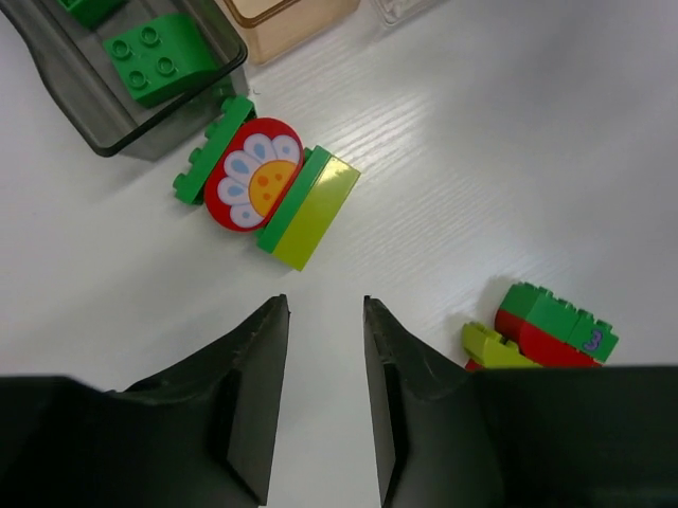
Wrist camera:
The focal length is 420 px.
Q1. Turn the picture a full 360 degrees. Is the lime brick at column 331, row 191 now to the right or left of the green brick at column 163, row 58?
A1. right

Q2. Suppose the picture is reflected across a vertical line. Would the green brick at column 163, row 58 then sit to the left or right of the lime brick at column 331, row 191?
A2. right

